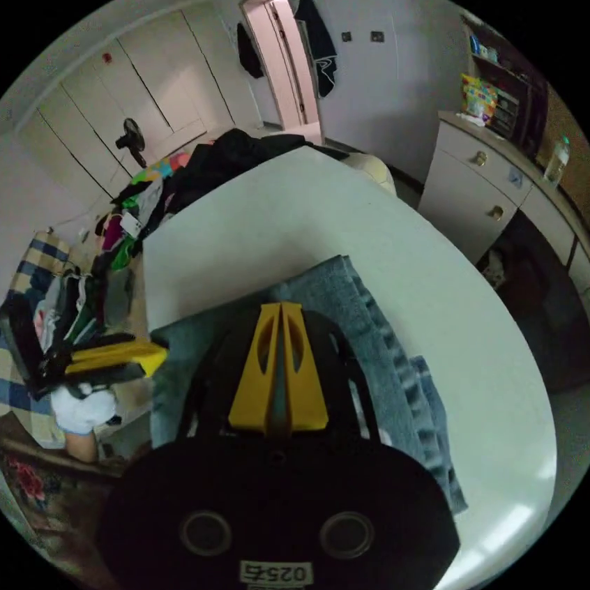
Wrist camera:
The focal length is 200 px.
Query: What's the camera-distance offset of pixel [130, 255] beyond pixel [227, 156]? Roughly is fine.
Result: about 87 mm
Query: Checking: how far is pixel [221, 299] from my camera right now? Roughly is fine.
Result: about 218 mm
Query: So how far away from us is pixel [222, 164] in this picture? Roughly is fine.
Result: about 557 mm
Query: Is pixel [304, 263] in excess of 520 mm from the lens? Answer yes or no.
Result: no
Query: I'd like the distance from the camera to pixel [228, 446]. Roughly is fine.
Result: about 44 mm
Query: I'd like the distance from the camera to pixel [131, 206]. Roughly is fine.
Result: about 728 mm
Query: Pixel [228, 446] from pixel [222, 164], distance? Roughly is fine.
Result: about 741 mm
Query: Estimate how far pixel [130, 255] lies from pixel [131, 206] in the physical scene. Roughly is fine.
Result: about 322 mm
